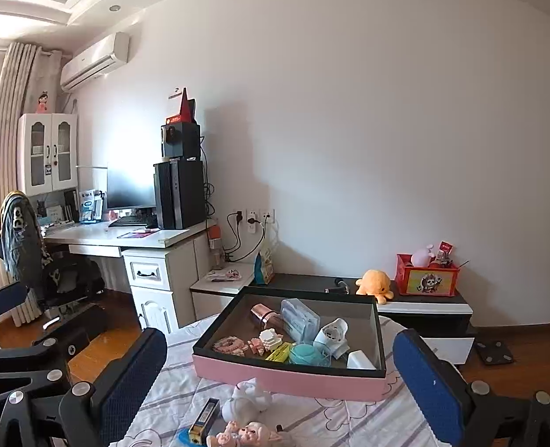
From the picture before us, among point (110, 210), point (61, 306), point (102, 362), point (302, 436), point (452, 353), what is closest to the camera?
point (302, 436)

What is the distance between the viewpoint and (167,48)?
5.159 feet

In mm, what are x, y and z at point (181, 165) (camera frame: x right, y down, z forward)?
(-485, -313, 1344)

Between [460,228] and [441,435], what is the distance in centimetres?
161.8

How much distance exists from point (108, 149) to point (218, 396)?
2130 mm

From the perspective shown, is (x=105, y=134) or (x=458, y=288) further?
(x=105, y=134)

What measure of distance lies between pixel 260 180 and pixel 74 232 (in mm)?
1387

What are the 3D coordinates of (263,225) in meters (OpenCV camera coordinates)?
(-0.068, 0.014, 1.589)

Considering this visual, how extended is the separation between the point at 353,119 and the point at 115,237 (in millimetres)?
1452

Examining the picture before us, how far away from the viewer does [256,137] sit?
1526 mm

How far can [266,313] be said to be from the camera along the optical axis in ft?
1.542

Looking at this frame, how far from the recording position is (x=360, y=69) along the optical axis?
1.320 meters

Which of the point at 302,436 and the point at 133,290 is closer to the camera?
the point at 302,436

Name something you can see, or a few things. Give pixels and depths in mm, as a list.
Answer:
- gold-and-black tube (204, 420): 246 mm
- pink pig toy (246, 436): 212 mm
- pink box (283, 382): 321 mm

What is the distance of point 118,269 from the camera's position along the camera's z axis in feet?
6.715

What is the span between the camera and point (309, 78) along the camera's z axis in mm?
1400

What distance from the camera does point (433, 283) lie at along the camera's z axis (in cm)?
120.1

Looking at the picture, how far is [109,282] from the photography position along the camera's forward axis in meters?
2.122
